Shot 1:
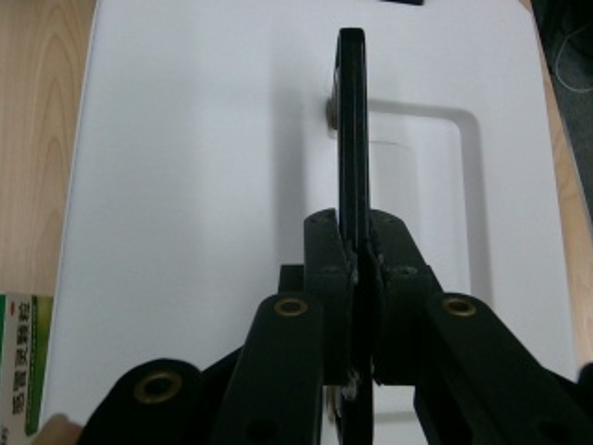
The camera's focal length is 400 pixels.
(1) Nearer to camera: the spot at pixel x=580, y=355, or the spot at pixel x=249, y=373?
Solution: The spot at pixel x=249, y=373.
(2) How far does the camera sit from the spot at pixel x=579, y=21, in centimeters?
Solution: 125.2 cm.
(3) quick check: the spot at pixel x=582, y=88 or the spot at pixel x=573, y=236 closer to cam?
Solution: The spot at pixel x=573, y=236.
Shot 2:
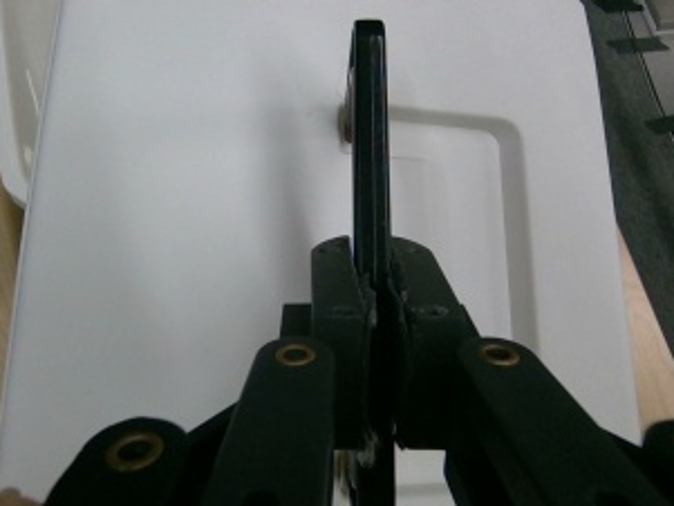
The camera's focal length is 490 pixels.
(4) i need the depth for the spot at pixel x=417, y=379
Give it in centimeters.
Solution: 7.7 cm.
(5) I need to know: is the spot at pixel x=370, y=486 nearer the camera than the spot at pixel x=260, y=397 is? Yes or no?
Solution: No.
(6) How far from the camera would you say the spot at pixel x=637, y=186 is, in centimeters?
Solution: 126.0 cm.
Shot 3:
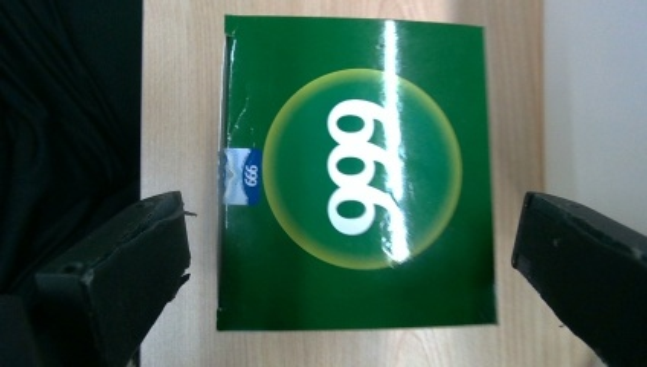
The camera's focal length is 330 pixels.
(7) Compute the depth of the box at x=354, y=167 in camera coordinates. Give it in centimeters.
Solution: 8.8 cm.
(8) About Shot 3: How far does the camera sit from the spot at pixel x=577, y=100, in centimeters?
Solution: 17.4 cm.
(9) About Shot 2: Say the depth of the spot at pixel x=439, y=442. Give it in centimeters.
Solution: 7.9 cm.
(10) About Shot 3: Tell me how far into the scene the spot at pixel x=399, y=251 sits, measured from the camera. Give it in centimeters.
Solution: 8.7 cm.
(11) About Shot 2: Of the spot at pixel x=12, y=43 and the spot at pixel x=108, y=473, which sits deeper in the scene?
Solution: The spot at pixel x=12, y=43.
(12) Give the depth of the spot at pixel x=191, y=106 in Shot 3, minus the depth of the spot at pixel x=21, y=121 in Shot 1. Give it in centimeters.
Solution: -15.2 cm.
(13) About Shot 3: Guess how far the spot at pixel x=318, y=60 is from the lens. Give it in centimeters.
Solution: 9.0 cm.
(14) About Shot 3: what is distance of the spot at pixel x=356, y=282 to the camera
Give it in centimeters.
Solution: 8.6 cm.
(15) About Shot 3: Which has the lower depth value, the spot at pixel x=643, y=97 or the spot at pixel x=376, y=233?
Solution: The spot at pixel x=376, y=233.
